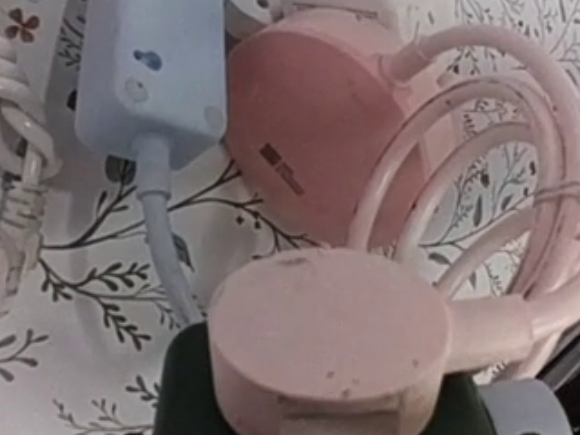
Question: What's the camera depth reading for pixel (249, 75)? Answer in centimetres. Leave out the unit.
Answer: 24.0

Question: Is the camera more than 6 centimetres away from pixel (515, 354)?
Answer: Yes

Question: Tell me if pixel (383, 182) is beyond 8 centimetres from the camera.
Answer: Yes

Question: Which is farther out, pixel (363, 367) or pixel (173, 58)?
Answer: pixel (173, 58)

Question: Between pixel (77, 289) and pixel (245, 290), which is further from where the shot was taken?
Answer: pixel (77, 289)

